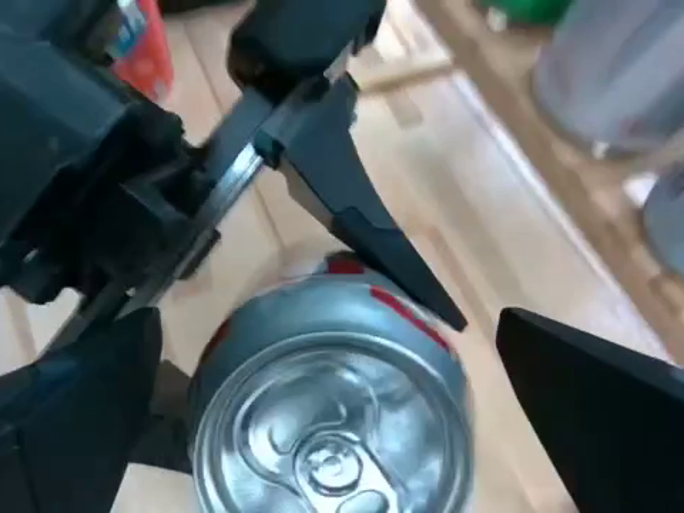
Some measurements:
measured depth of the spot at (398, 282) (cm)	14.0
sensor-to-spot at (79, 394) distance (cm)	6.8
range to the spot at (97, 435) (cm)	7.5
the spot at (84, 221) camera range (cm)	11.1
